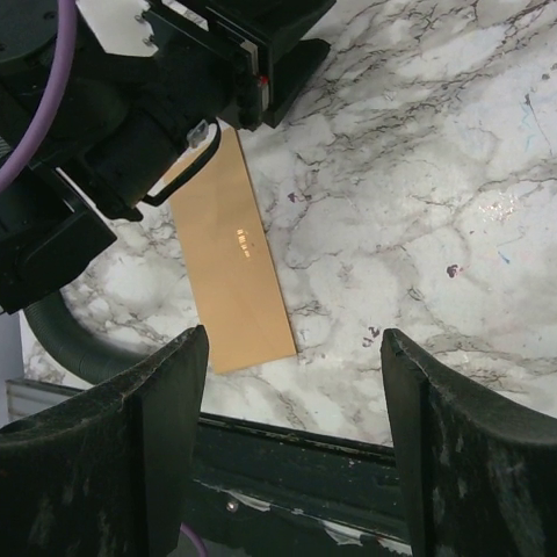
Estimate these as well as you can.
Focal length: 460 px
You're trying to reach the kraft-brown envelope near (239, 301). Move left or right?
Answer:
left
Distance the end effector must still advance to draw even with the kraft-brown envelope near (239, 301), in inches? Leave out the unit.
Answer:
7.4
